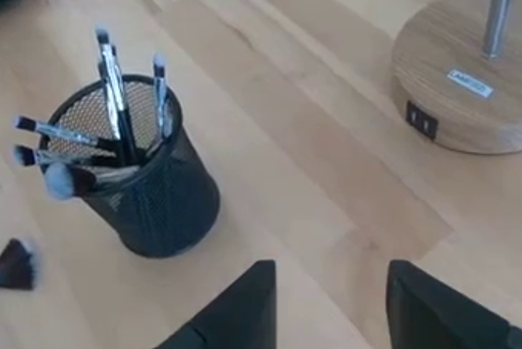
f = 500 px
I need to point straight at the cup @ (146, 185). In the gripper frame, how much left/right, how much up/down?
9 cm to the left; 4 cm down
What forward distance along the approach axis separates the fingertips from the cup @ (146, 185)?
18 cm
